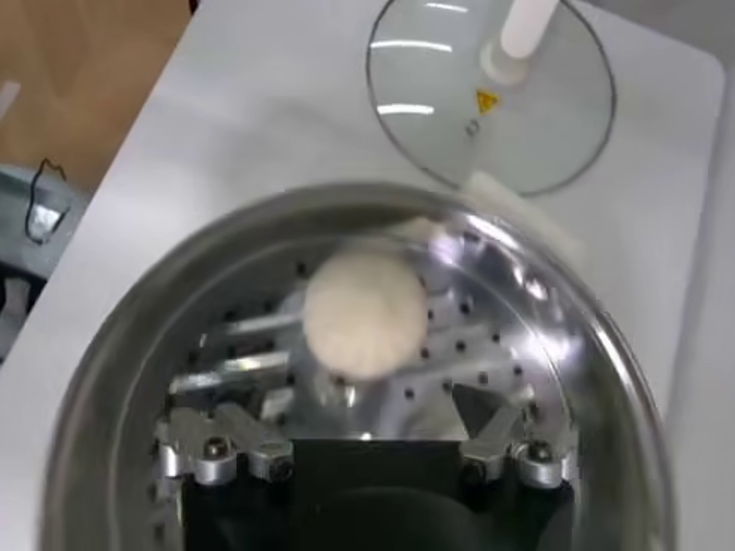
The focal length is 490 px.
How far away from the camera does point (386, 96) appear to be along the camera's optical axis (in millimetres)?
521

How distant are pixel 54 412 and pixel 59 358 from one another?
0.046 meters

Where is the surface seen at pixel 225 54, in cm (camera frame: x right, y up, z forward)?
(-15.2, 23.4, 51.1)

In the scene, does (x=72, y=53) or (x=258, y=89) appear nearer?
(x=258, y=89)

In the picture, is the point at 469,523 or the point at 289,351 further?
the point at 289,351

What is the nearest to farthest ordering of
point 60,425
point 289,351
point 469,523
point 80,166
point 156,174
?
point 469,523, point 60,425, point 289,351, point 156,174, point 80,166

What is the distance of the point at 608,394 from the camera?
10.20 inches

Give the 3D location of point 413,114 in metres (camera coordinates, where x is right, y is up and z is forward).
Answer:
(0.048, 0.170, 0.521)

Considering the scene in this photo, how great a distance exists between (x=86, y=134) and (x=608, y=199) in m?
1.221

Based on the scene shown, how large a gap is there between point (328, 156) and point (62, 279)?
0.916 ft

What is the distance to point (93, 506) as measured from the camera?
0.779 ft

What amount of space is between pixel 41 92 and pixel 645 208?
4.576 feet

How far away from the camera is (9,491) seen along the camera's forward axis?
385mm

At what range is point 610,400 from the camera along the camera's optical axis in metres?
0.259

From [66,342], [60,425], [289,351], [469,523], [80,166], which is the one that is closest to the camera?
[469,523]

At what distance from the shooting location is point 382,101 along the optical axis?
1.705 ft

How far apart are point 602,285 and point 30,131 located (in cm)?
134.5

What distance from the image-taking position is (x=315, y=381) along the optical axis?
0.301 m

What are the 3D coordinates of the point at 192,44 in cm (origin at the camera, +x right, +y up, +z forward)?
(-18.7, 24.6, 50.9)

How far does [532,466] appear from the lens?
0.150 meters

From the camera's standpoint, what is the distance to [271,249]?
11.92 inches

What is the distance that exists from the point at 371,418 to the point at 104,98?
4.238 feet

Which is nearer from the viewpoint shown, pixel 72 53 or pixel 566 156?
pixel 566 156
